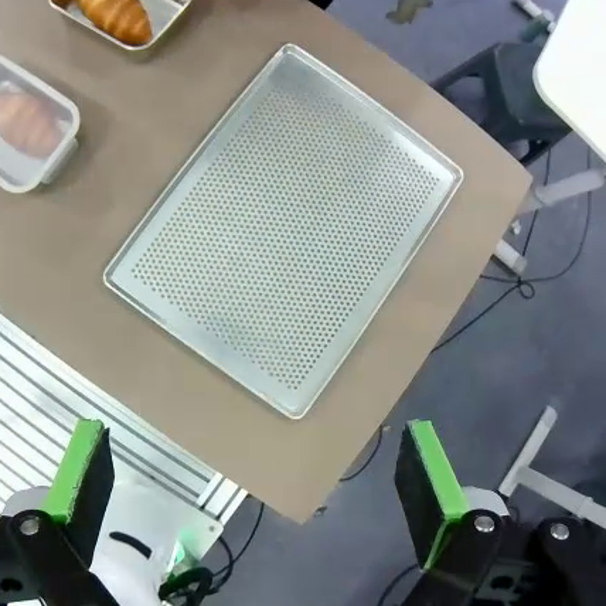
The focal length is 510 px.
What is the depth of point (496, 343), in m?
1.595
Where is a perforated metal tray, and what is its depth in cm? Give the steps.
Pixel: (283, 227)
Edge pixels: (190, 158), (385, 299)
Span in pixels = sqrt((385 - 190)**2 + (299 - 158)**2) = 241 px
True span ~ 30.8 cm
Distance = focal length * true span / span in pixels = 510 * 30.8 / 241 = 65.2 cm
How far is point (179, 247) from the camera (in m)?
0.633
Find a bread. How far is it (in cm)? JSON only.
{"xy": [113, 9], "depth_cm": 59.6}
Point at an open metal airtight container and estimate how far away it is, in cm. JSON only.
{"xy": [155, 6], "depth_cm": 64.3}
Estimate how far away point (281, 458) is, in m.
0.632
